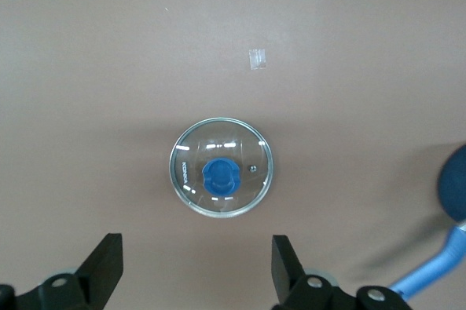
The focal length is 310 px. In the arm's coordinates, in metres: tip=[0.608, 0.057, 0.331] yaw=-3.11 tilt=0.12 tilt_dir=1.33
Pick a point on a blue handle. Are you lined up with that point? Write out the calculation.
Blue handle: pixel (438, 265)
Spot straight below the gripper: (216, 126)
Gap right in the image ≈ 0.315 m
Gap up in the image ≈ -0.190 m
Image right, in the arm's axes = (cos(yaw), sin(yaw)) = (cos(-3.11), sin(-3.11)) = (-1.000, -0.032)
Image up, in the arm's axes = (-sin(yaw), cos(yaw)) = (0.032, -1.000)
Move = gap right × image right + gap up × image up = 0.315 × (-1.000, -0.032) + (-0.190) × (0.032, -1.000) = (-0.321, 0.180) m
Goal = tip + move = (0.608, 0.057) + (-0.321, 0.180) = (0.287, 0.237) m
Distance to move = √((-0.321)² + 0.180²) = 0.368 m
Lined up (within 0.02 m)? 0.368 ≥ 0.02, so no
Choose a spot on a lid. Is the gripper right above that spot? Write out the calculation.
Lid: pixel (220, 162)
Spot straight below the gripper: (216, 126)
Gap right in the image ≈ 0.006 m
Gap up in the image ≈ -0.043 m
Image right, in the arm's axes = (cos(yaw), sin(yaw)) = (cos(-3.11), sin(-3.11)) = (-1.000, -0.032)
Image up, in the arm's axes = (-sin(yaw), cos(yaw)) = (0.032, -1.000)
Move = gap right × image right + gap up × image up = 0.006 × (-1.000, -0.032) + (-0.043) × (0.032, -1.000) = (-0.007, 0.043) m
Goal = tip + move = (0.608, 0.057) + (-0.007, 0.043) = (0.601, 0.100) m
Distance to move = √((-0.007)² + 0.043²) = 0.044 m
Lined up (within 0.02 m)? 0.044 ≥ 0.02, so no
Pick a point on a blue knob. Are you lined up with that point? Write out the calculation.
Blue knob: pixel (222, 180)
Spot straight below the gripper: (216, 126)
Gap right in the image ≈ 0.009 m
Gap up in the image ≈ -0.072 m
Image right, in the arm's axes = (cos(yaw), sin(yaw)) = (cos(-3.11), sin(-3.11)) = (-1.000, -0.032)
Image up, in the arm's axes = (-sin(yaw), cos(yaw)) = (0.032, -1.000)
Move = gap right × image right + gap up × image up = 0.009 × (-1.000, -0.032) + (-0.072) × (0.032, -1.000) = (-0.011, 0.072) m
Goal = tip + move = (0.608, 0.057) + (-0.011, 0.072) = (0.597, 0.129) m
Distance to move = √((-0.011)² + 0.072²) = 0.073 m
Lined up (within 0.02 m)? 0.073 ≥ 0.02, so no
